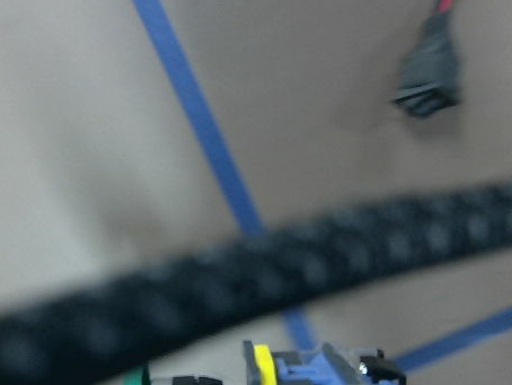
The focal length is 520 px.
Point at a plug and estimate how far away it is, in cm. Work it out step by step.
Location: (430, 90)
Edge pixels: (402, 64), (458, 64)
Size in the image = 458 - 402 = 56 px
True size ~ 2.0 cm
Depth = focal length * true size / size in the image = 520 * 2.0 / 56 = 18.6 cm
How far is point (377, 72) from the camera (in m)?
0.216
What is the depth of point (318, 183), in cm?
22.3
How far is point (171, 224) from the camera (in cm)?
22.6
